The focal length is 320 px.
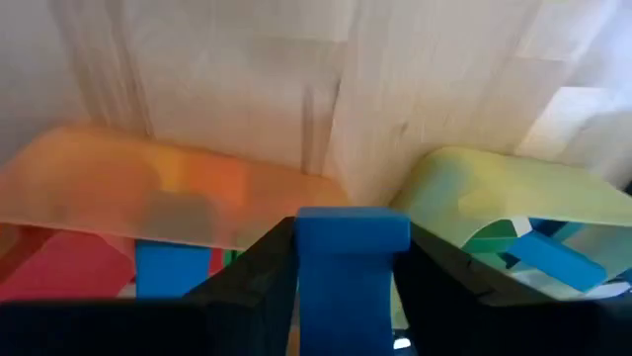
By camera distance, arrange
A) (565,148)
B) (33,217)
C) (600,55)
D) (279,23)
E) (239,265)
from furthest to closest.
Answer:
1. (565,148)
2. (600,55)
3. (279,23)
4. (33,217)
5. (239,265)

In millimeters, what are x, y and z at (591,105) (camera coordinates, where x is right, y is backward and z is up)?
(182, -208, 48)

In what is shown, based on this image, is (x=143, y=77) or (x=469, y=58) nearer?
(x=143, y=77)

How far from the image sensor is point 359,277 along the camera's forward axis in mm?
86

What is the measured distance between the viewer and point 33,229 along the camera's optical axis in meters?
0.103

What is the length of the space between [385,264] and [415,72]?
0.116 meters

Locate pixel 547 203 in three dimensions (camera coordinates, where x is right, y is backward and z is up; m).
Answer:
(0.128, -0.174, -0.014)

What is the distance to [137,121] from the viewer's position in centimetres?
15.5

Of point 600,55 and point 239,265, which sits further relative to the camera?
point 600,55

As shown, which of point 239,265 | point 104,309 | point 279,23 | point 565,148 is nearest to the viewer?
point 104,309

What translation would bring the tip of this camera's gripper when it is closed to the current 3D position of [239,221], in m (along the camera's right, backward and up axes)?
(-0.045, -0.038, -0.001)

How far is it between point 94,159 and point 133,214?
0.037 m

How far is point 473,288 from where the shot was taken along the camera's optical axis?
6.1 centimetres

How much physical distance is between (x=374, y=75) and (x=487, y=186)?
0.087 m

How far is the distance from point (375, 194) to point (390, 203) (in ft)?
0.060

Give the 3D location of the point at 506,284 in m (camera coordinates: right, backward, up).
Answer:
(0.037, -0.061, -0.020)

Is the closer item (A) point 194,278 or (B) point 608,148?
(A) point 194,278

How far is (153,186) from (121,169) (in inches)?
0.63

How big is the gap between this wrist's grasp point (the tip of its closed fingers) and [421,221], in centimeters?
11.2

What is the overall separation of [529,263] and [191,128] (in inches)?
11.52

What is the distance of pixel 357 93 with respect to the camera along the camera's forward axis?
168 mm

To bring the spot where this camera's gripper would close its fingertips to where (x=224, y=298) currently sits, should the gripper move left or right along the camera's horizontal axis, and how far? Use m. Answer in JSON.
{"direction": "left", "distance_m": 0.027}

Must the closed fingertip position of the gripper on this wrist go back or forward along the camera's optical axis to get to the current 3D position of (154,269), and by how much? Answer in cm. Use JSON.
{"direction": "forward", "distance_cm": 2.2}

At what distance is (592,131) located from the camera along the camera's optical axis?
0.741 feet

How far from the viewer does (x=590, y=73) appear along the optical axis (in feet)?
0.621

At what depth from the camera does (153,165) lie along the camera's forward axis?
15.1cm

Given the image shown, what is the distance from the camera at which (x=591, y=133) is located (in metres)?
0.227
